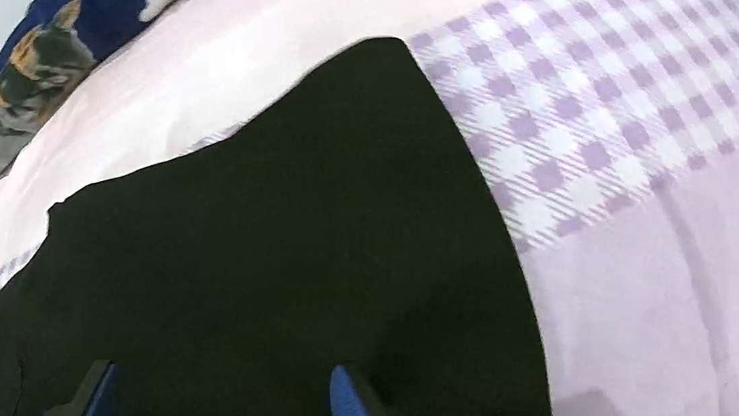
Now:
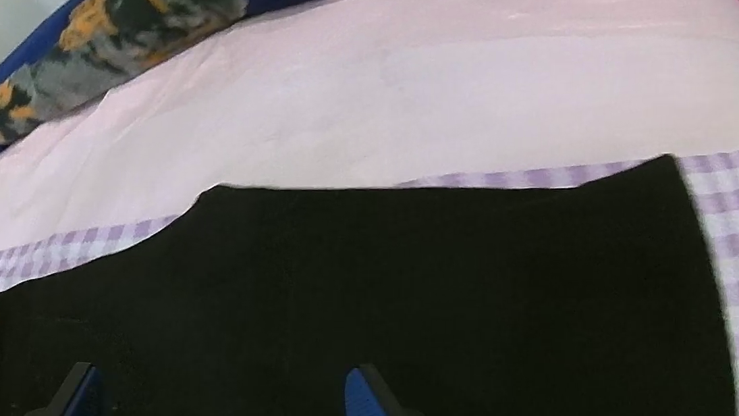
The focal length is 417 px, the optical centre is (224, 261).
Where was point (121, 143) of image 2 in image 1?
[28, 190]
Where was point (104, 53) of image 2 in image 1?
[7, 123]
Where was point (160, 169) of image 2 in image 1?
[47, 203]
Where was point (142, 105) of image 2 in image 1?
[39, 156]
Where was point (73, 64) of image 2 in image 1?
out of view
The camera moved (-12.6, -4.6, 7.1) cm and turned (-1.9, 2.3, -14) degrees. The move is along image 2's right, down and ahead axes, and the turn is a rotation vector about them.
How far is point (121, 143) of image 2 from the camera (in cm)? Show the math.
Same point in image 1: (28, 190)
Lens distortion: too large to triangulate
Depth by eye ≈ 36.4 cm
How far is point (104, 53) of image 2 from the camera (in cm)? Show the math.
Same point in image 1: (7, 123)
Lens distortion: too large to triangulate
Depth by eye ≈ 38.9 cm
